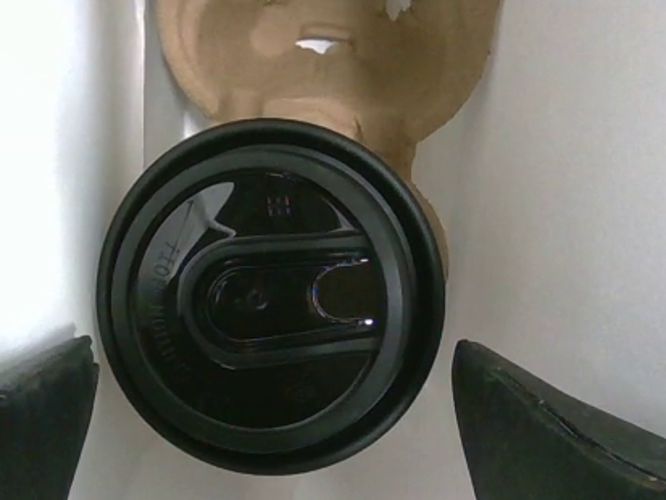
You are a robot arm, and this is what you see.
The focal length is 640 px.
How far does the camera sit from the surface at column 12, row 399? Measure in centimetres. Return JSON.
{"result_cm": 10.4}
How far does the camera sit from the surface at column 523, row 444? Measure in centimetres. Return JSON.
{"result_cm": 10.4}
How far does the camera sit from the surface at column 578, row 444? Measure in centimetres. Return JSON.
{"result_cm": 8.7}
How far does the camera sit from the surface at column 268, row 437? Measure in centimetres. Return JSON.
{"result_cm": 13.8}
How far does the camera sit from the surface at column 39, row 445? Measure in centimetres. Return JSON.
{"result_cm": 11.5}
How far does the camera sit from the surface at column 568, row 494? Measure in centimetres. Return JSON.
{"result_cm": 8.7}
